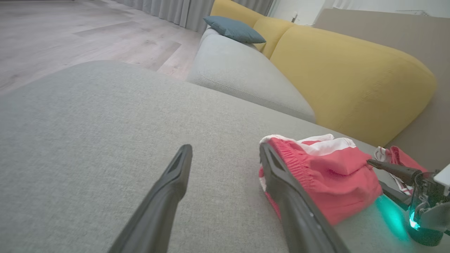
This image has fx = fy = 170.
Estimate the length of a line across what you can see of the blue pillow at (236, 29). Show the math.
Physical span ≈ 64.9 cm
Edges: (204, 17), (265, 41)
Apparent span = √((265 − 204)² + (41 − 17)²) = 66 px
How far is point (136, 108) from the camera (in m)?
0.266
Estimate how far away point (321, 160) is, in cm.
20.5
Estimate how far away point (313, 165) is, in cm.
19.2
